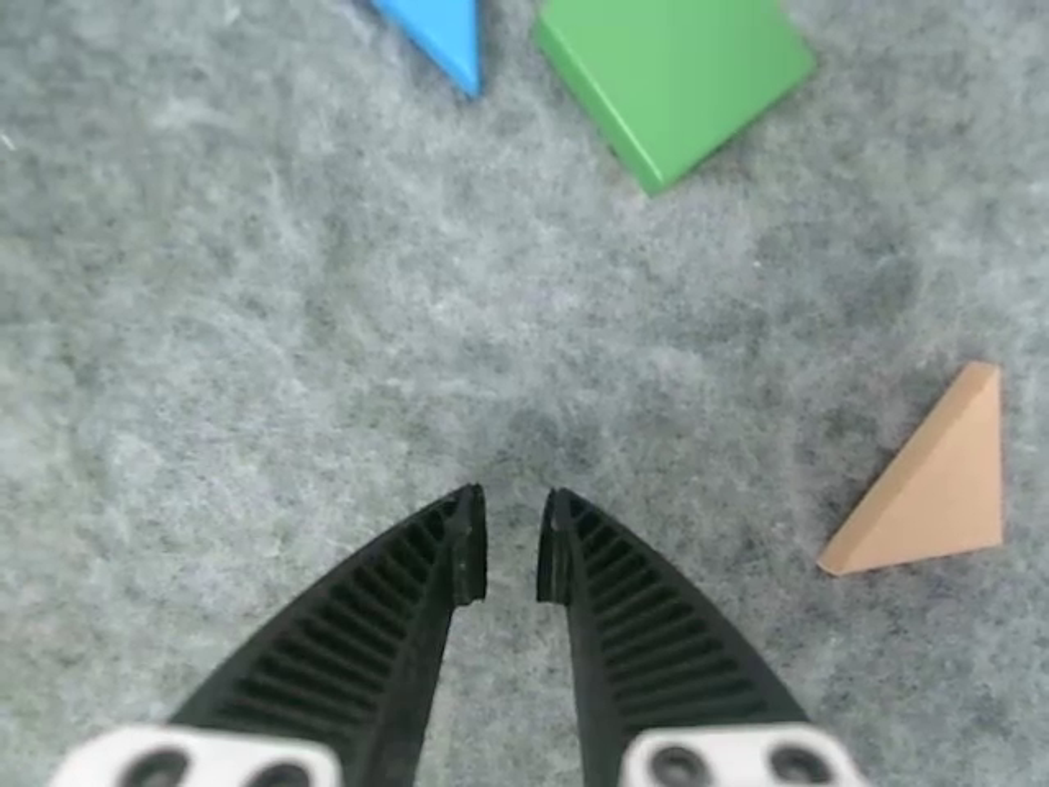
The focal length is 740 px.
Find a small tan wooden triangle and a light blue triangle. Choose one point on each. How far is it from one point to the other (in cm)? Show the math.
Small tan wooden triangle: pixel (935, 507), depth: about 13.6 cm
Light blue triangle: pixel (443, 25), depth: about 12.0 cm
Gap in the image plane: about 11.9 cm
Depth gap = 13.6 - 12.0 = 1.6 cm
Distance = sqrt(gap in the image plane^2 + depth gap^2) = sqrt(11.9^2 + 1.6^2) = 12.0 cm
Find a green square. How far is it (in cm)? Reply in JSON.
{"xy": [672, 74], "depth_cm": 12.4}
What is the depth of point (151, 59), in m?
0.12
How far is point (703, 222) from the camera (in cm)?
13.6
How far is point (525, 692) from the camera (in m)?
0.14
